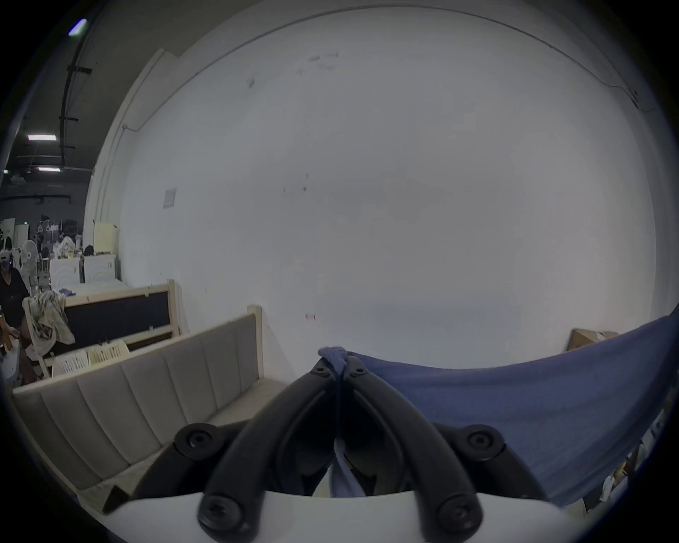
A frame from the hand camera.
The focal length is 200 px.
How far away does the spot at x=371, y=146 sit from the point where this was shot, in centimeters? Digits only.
69.6

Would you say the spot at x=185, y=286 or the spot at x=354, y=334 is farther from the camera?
spot at x=185, y=286

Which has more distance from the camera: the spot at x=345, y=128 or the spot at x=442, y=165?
spot at x=345, y=128

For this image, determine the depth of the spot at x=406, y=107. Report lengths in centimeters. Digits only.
63.1

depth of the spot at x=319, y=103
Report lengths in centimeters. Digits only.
74.3

